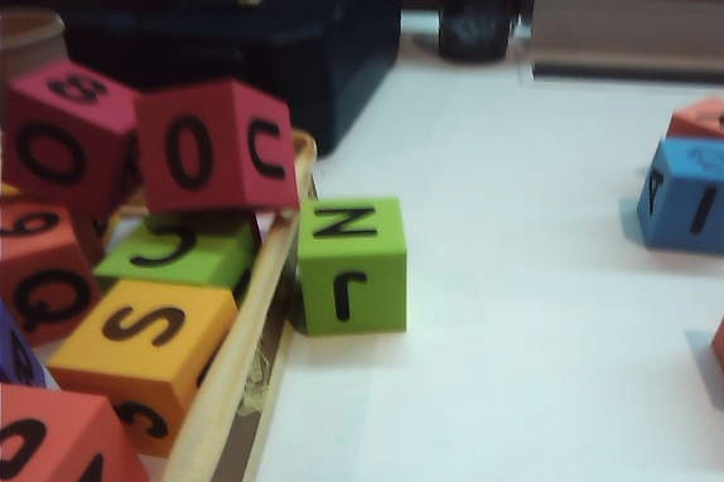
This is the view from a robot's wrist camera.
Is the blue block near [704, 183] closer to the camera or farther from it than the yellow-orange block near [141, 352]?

farther

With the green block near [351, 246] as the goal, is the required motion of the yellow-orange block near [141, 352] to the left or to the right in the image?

right

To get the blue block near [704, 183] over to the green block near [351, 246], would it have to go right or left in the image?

left

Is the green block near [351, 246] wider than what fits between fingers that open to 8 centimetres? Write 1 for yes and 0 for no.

0

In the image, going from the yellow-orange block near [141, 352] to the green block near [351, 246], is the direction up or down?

up

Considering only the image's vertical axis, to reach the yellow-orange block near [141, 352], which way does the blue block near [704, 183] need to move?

down

